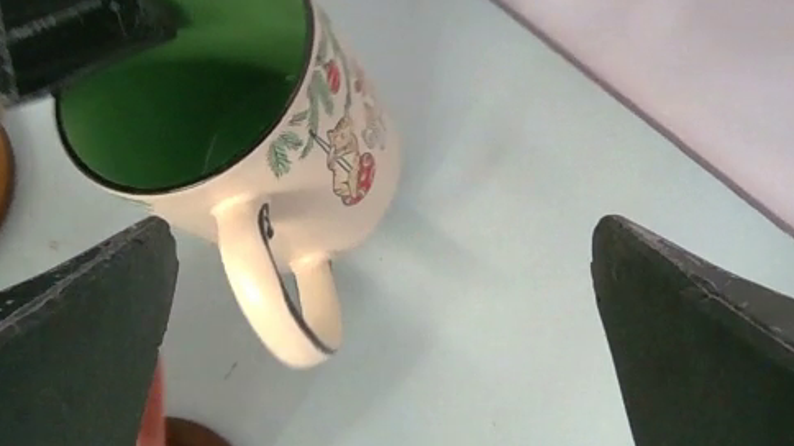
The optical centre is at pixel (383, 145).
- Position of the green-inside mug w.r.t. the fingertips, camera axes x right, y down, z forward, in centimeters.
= (-7.0, -2.6, 16.9)
